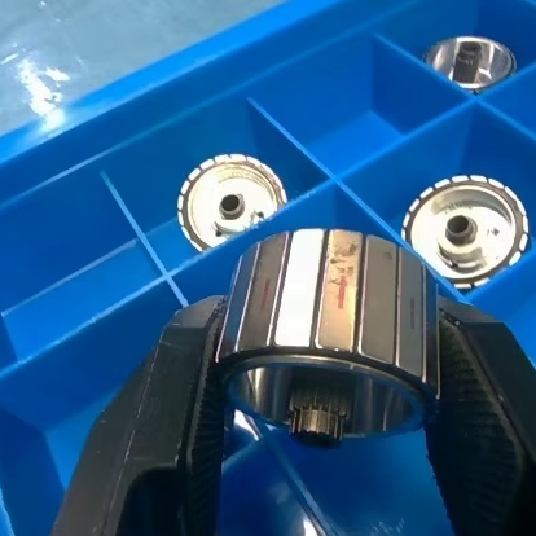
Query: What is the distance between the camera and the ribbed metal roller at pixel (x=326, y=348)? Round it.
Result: 7 centimeters
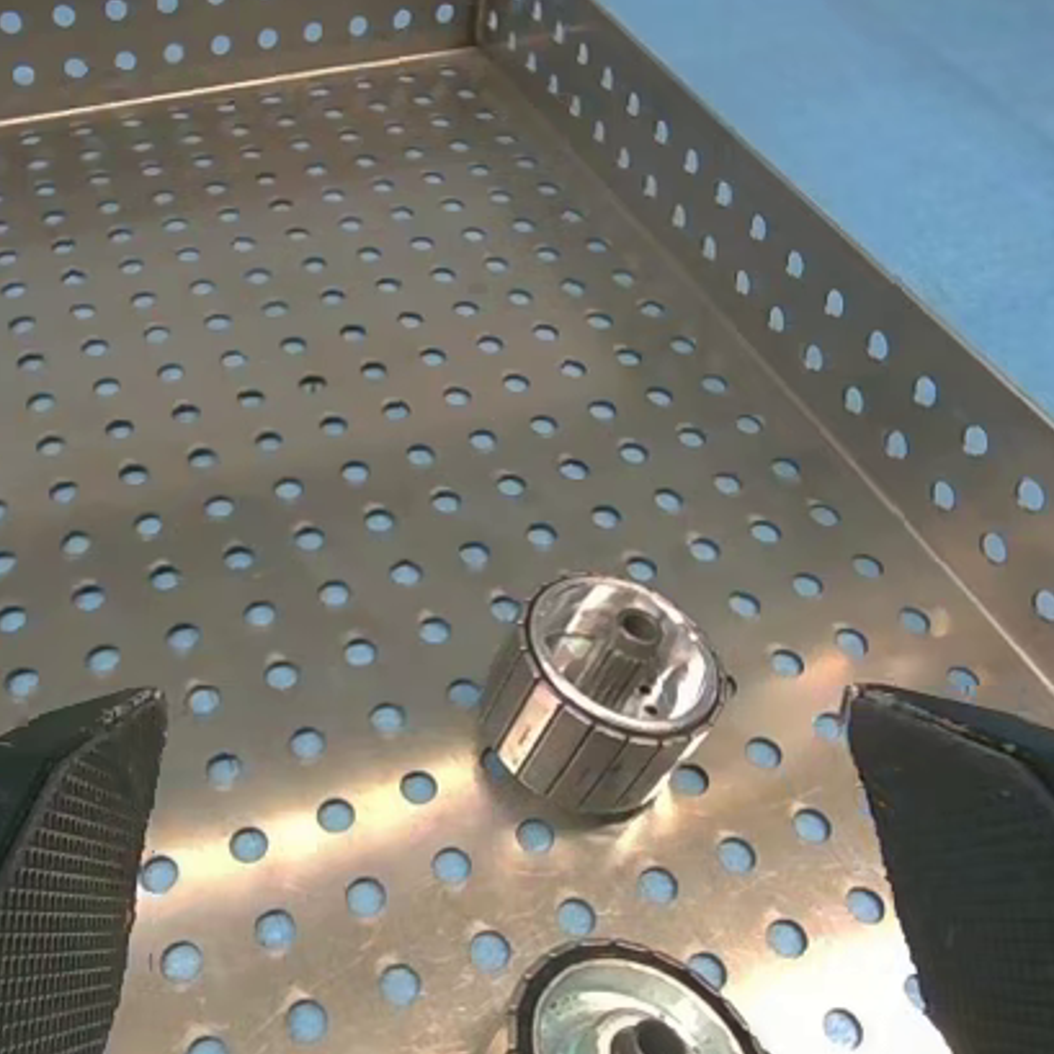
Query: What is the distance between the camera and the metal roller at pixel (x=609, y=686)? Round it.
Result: 18 centimeters
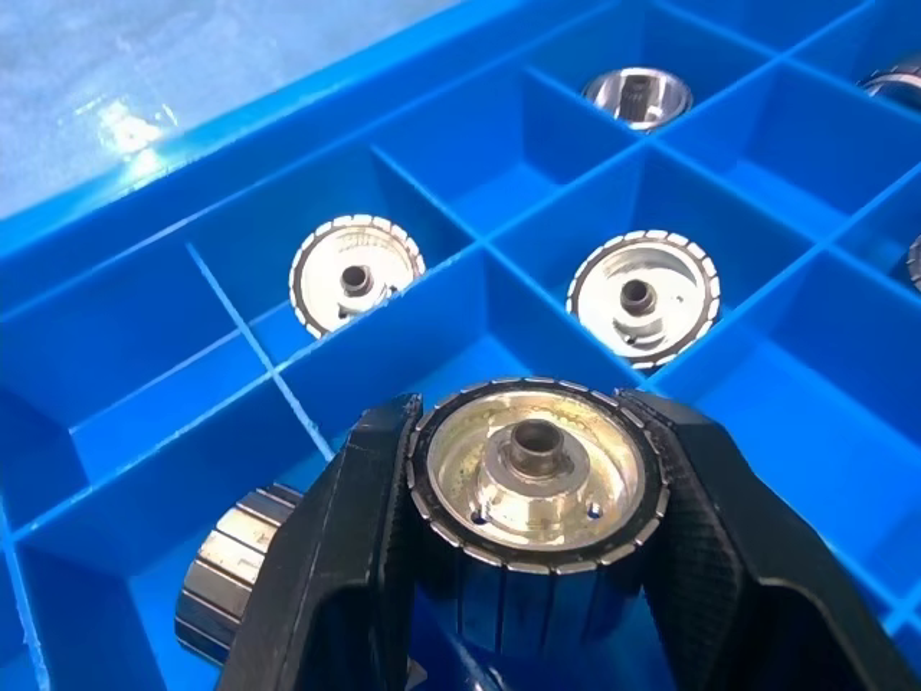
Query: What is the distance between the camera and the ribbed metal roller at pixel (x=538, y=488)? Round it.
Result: 7 centimeters
